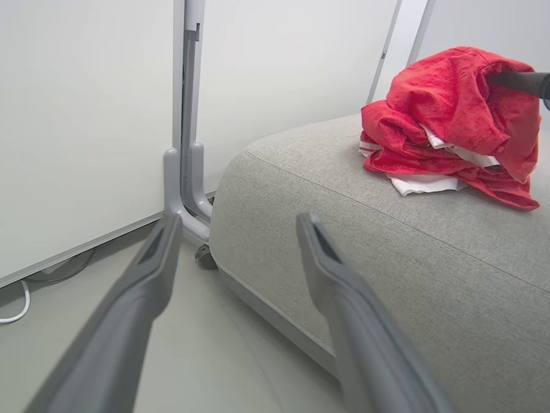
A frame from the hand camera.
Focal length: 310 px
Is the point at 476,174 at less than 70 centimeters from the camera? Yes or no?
yes

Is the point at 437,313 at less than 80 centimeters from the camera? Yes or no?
yes

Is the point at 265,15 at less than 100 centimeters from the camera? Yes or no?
yes

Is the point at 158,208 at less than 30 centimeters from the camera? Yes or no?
no

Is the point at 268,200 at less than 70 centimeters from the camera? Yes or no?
yes

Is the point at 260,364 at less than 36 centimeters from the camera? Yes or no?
no

